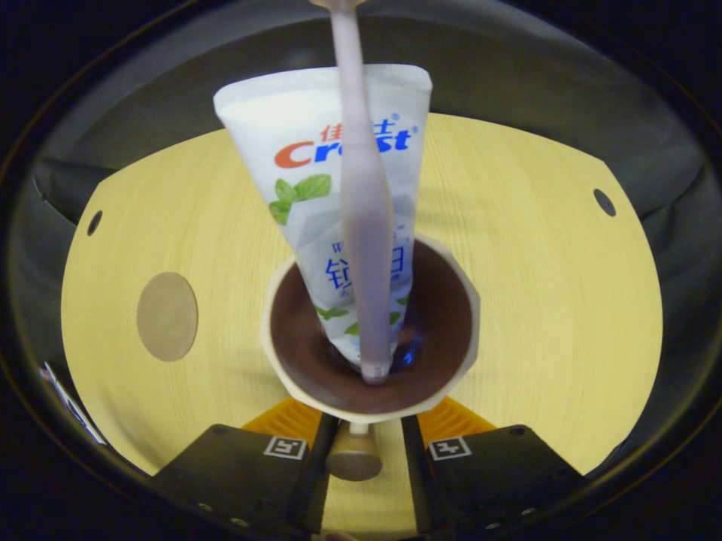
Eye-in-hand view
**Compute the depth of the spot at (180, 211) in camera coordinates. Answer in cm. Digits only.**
21.3

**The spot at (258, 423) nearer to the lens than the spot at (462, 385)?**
yes

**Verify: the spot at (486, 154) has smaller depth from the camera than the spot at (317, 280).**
no

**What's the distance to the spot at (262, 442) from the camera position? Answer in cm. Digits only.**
6.0

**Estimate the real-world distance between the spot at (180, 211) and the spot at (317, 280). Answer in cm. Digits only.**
24.9

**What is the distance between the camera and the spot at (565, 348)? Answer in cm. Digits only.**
15.7

